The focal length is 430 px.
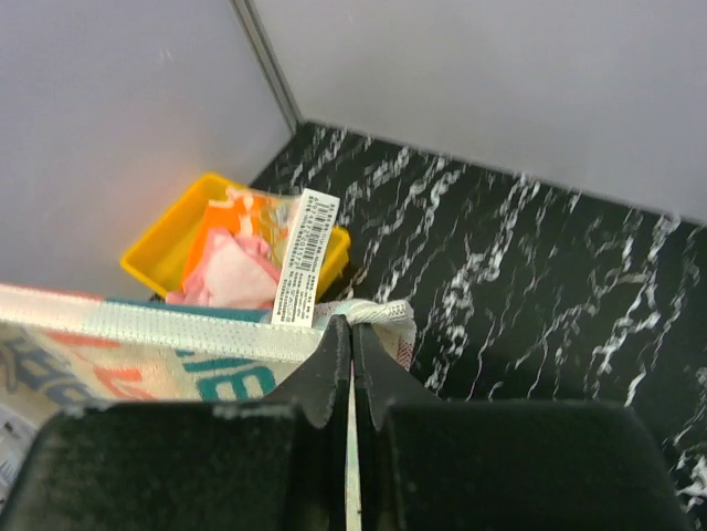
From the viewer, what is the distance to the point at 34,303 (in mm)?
167

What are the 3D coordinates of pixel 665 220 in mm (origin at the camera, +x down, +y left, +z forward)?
(-74, -462, 642)

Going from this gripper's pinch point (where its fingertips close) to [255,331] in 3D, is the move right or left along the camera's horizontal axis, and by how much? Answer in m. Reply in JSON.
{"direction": "left", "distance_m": 0.035}

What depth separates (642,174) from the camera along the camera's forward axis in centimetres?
62.1

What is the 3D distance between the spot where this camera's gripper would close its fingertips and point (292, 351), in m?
0.023

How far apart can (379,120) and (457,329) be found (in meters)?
0.453

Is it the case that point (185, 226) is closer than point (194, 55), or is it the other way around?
point (194, 55)

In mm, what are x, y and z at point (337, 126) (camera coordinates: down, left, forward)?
(-312, 45, 940)

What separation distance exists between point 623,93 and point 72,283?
2.896 feet

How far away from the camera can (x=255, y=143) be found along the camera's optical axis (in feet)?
3.088

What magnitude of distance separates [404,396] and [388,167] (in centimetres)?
79.0

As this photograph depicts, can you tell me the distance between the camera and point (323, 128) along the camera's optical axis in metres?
0.947

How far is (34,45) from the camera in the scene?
57.0 cm

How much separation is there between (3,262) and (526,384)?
771mm

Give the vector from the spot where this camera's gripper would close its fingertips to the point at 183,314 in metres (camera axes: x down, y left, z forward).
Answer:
(-0.003, 0.063, 0.012)

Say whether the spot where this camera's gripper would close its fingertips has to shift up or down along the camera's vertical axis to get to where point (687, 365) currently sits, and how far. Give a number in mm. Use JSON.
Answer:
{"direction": "down", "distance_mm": 99}

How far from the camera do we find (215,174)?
85.2 centimetres

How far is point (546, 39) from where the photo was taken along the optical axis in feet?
1.777

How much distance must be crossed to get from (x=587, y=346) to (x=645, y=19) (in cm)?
39.0

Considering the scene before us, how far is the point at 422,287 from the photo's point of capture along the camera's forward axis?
681mm

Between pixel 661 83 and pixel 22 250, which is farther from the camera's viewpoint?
pixel 22 250

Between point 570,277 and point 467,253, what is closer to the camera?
point 570,277

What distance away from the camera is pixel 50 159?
2.088 ft

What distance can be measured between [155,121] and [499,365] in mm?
684

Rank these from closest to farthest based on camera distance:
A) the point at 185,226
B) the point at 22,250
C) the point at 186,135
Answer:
the point at 22,250
the point at 186,135
the point at 185,226

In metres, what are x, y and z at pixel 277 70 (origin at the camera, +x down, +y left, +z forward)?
(-0.411, 0.165, 0.887)

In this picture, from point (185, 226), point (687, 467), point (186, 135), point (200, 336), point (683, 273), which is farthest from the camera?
point (185, 226)
